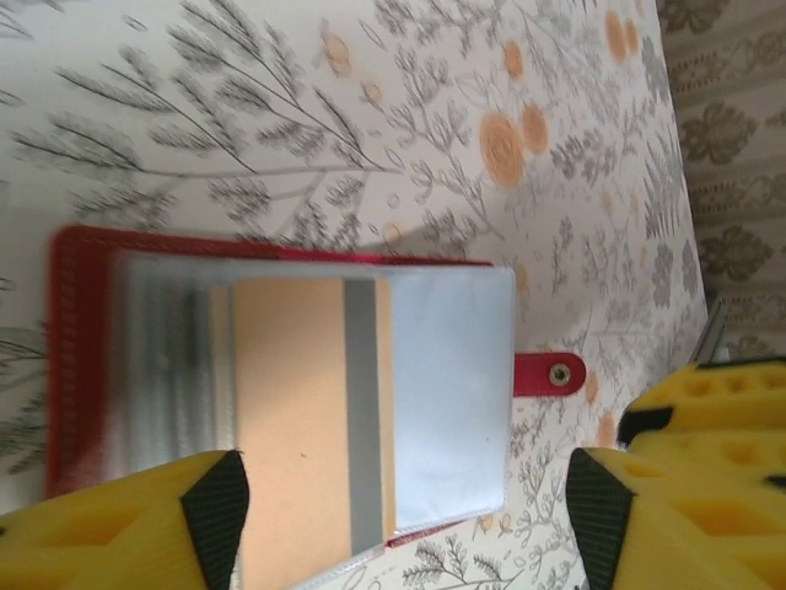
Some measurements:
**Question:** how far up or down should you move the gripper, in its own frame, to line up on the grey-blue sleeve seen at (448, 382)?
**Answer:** 3.0 cm down.

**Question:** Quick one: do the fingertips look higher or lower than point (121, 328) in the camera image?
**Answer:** Lower.

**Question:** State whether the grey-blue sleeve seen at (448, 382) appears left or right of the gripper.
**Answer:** Right.

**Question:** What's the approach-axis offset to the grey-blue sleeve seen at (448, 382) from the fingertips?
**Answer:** 7.0 cm.

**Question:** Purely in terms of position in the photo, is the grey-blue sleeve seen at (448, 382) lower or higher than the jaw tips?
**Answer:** Higher.

